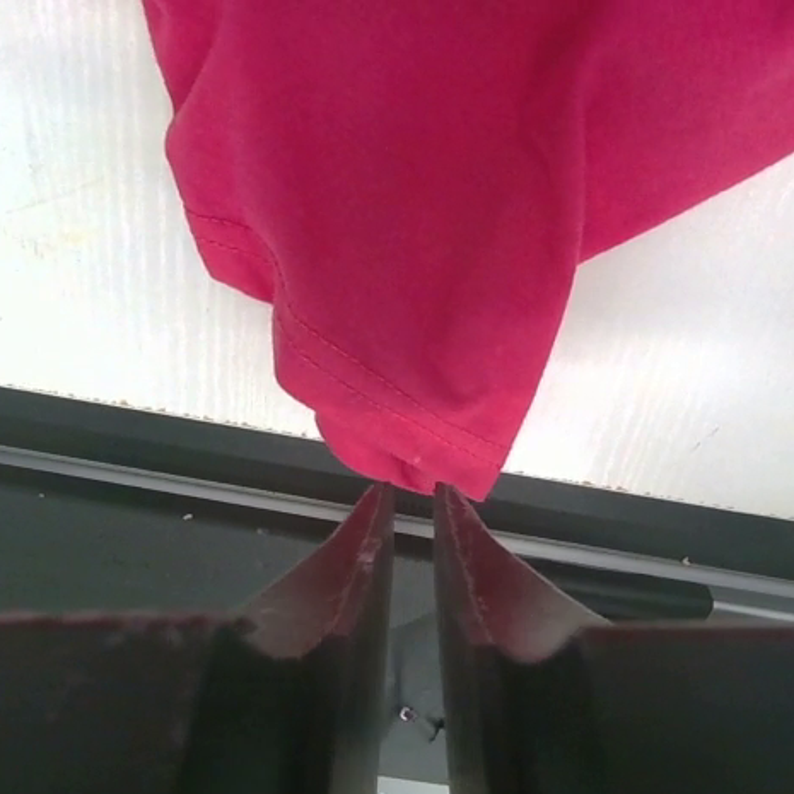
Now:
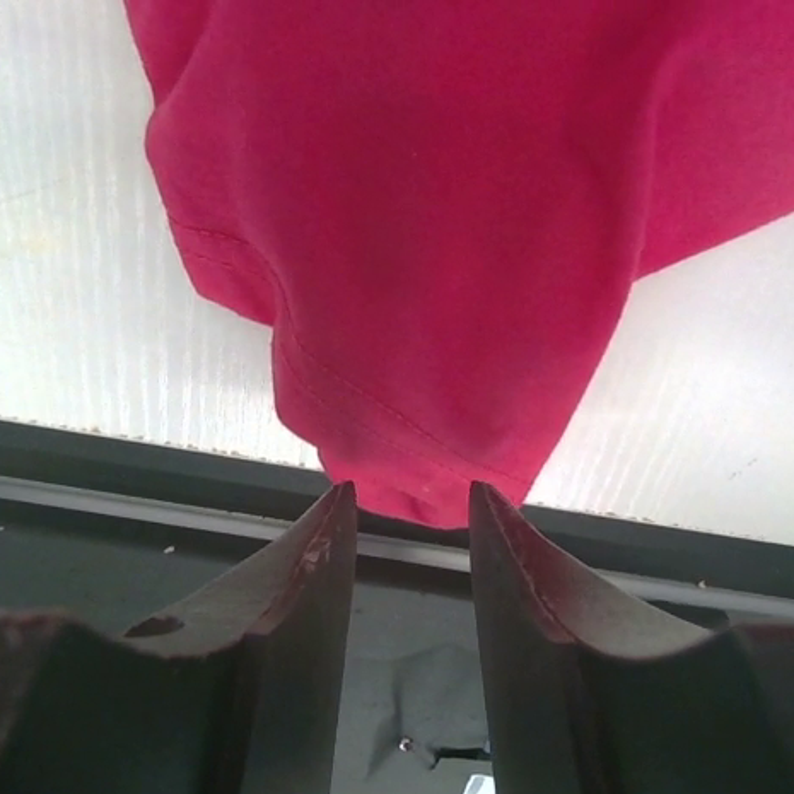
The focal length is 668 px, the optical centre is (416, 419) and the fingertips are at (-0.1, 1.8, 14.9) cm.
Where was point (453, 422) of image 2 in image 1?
[430, 385]
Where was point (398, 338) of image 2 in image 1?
[379, 309]
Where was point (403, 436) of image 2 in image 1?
[387, 397]
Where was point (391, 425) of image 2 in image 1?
[375, 387]
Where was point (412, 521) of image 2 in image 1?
[402, 487]
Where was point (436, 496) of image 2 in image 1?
[421, 459]
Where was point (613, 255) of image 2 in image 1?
[561, 235]
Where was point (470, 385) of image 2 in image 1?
[443, 352]
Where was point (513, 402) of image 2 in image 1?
[482, 368]
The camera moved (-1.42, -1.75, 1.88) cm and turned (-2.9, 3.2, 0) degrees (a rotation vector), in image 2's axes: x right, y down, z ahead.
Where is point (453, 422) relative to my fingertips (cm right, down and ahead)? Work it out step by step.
Match in image 1: (430, 385)
Lens distortion: small
Corrected for the turn = (430, 385) rotated by (2.9, -3.2, 0) degrees = (393, 351)
Parallax in y = 351 - 422 = -71 px
Pixels from centre = 351 - 419 = -68 px
Depth = (focal length * move down - pixels from centre * move ahead) / parallax = (668 * (-1.75) - (-68) * 1.88) / (-71) = (-1169 - (-127.84)) / (-71) = -1041.16 / (-71) = 14.7 cm
Right of the camera = (x - centre x) * depth / focal length = (453 - 416) * 14.7 / 668 = 0.8 cm
Down from the camera = (y - centre y) * depth / focal length = (422 - 419) * 14.7 / 668 = 0.1 cm
From the fingertips = (right, down, depth) - fingertips = (0.8, 0.1, 14.7) - (-0.1, 1.8, 14.9) = (0.9, -1.7, -0.2) cm
Between the fingers? maybe
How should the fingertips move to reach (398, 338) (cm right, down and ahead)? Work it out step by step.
Match in image 1: (379, 309)
Lens distortion: small
Corrected for the turn = (379, 309) rotated by (2.9, -3.2, 0) degrees = (341, 273)
Parallax in y = 273 - 338 = -65 px
Pixels from centre = 273 - 419 = -146 px
Depth = (focal length * move down - pixels from centre * move ahead) / parallax = (668 * (-1.75) - (-146) * 1.88) / (-65) = (-1169 - (-274.48)) / (-65) = -894.52 / (-65) = 13.8 cm
Right of the camera = (x - centre x) * depth / focal length = (398 - 416) * 13.8 / 668 = -0.4 cm
Down from the camera = (y - centre y) * depth / focal length = (338 - 419) * 13.8 / 668 = -1.7 cm
From the fingertips = (right, down, depth) - fingertips = (-0.4, -1.7, 13.8) - (-0.1, 1.8, 14.9) = (-0.3, -3.5, -1.1) cm
Between the fingers? no
